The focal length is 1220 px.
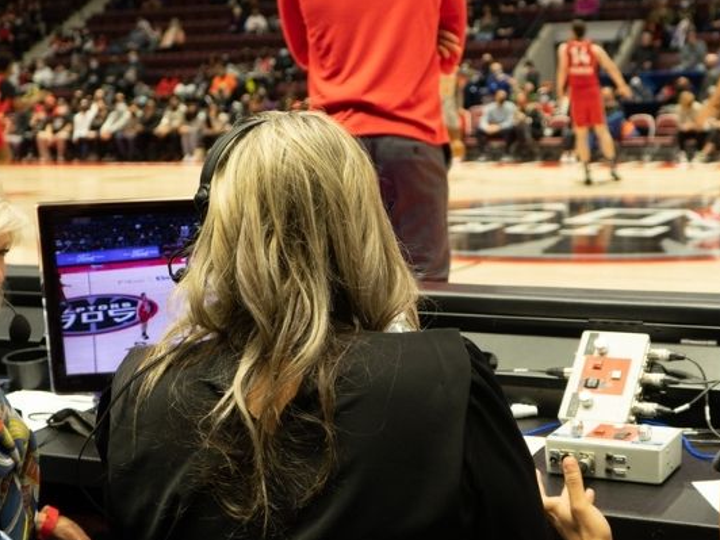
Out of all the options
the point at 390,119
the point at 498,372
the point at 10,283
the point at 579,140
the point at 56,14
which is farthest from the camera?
the point at 56,14

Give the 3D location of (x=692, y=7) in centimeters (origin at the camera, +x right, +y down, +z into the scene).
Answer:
(458, -362, 1654)

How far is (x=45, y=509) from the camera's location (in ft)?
7.25

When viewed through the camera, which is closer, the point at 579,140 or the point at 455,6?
the point at 455,6

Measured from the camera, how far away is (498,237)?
23.4 ft

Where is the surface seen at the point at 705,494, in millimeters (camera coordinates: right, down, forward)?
(580, 377, 2028)

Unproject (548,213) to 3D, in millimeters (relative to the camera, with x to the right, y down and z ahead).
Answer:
(1306, -393, 8388)

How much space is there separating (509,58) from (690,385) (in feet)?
49.3

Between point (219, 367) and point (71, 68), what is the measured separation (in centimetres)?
2020

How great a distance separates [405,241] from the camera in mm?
3388

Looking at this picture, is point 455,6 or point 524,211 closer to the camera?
point 455,6

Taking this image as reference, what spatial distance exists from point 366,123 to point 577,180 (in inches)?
318

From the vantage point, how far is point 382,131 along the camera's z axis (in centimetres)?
328

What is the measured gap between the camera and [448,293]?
3482 mm

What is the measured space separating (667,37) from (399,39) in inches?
548

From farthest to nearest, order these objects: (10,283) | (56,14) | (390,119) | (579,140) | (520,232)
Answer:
(56,14) > (579,140) > (520,232) > (10,283) > (390,119)

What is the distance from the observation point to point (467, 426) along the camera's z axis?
1.43 meters

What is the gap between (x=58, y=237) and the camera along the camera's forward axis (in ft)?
9.04

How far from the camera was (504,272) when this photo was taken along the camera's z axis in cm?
566

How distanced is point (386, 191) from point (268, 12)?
711 inches

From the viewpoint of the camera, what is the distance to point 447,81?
378 cm

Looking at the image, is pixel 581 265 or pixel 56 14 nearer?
pixel 581 265

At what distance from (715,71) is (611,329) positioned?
39.2 ft
